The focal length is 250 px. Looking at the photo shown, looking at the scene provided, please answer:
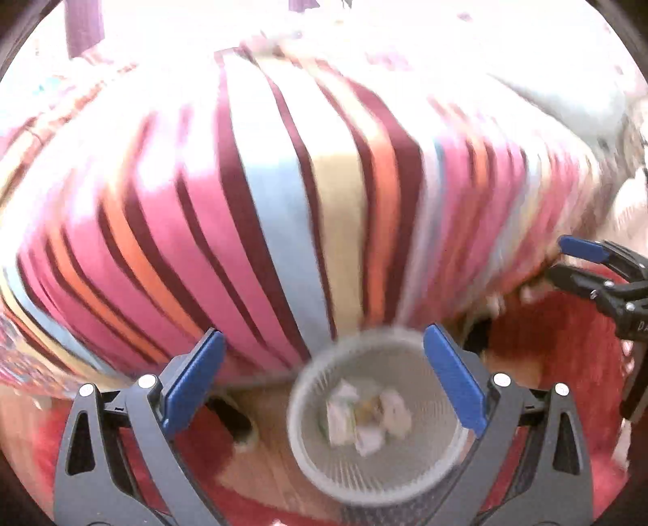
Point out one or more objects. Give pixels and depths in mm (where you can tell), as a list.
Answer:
- red shaggy rug (559, 344)
- dark slipper (235, 421)
- striped cover (284, 202): 136 mm
- grey mesh waste basket (308, 457)

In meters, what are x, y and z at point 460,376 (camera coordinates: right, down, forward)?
(0.050, 0.041, 0.074)

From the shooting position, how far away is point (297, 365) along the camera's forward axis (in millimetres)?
306

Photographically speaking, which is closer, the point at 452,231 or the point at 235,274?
the point at 235,274

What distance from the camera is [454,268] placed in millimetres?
250

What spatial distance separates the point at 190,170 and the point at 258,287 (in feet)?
0.297

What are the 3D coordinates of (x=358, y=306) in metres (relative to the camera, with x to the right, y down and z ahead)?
(0.033, 0.041, 0.234)

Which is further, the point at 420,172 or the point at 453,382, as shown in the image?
the point at 420,172

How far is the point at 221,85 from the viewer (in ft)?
0.562

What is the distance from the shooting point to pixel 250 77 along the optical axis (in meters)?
0.187

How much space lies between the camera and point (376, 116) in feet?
0.494

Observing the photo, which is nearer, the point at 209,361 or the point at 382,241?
the point at 209,361

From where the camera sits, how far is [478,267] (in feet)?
0.897

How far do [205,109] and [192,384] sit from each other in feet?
0.576

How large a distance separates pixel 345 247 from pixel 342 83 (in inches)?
5.83

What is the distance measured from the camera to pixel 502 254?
0.890 feet

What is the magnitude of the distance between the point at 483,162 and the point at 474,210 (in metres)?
0.046

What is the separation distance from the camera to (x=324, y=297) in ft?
0.667
